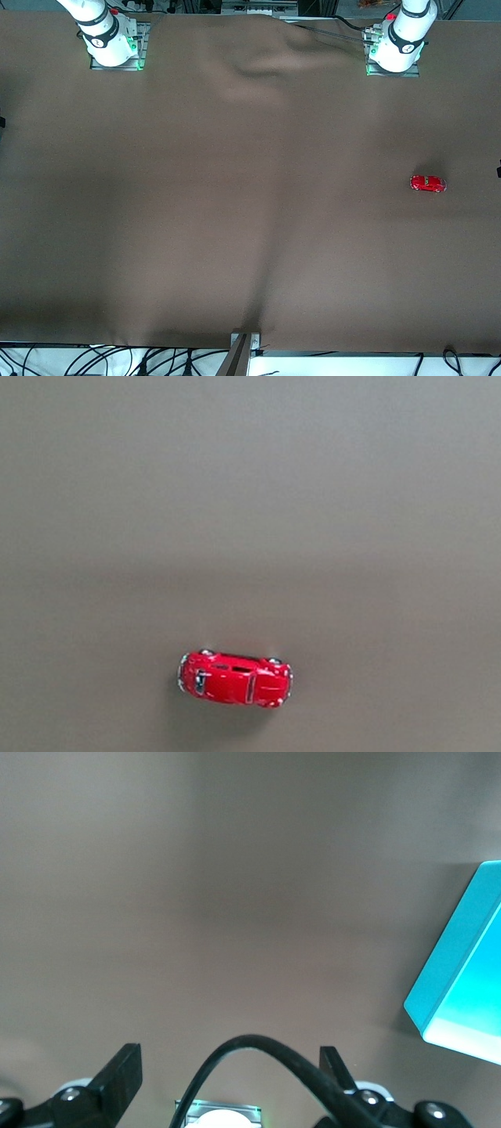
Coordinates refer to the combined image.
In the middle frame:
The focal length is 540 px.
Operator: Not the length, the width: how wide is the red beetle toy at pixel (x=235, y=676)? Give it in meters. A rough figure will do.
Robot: From the image, the width of the red beetle toy at pixel (x=235, y=676) is estimated at 0.05 meters.
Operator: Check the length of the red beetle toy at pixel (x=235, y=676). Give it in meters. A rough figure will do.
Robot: Taking its longest dimension, the red beetle toy at pixel (x=235, y=676) measures about 0.11 meters.
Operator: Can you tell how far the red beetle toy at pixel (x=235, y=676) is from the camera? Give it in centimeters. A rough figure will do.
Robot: The red beetle toy at pixel (x=235, y=676) is at a depth of 51 centimeters.
